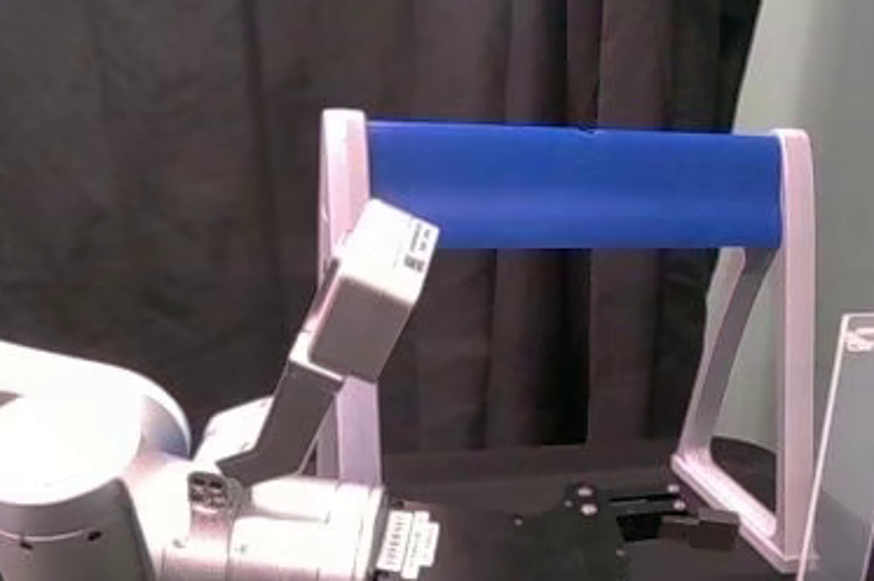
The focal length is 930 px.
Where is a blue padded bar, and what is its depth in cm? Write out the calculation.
Location: (502, 186)
Edge pixels: (574, 130), (574, 247)
Apparent size = 247 - 130 = 117 px
Actual size ≈ 6.7 cm
Distance = focal length × actual size / apparent size = 930 × 6.7 / 117 = 53.3 cm
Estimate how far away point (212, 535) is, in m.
0.341
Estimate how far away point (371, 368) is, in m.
0.278
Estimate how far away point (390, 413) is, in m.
1.153
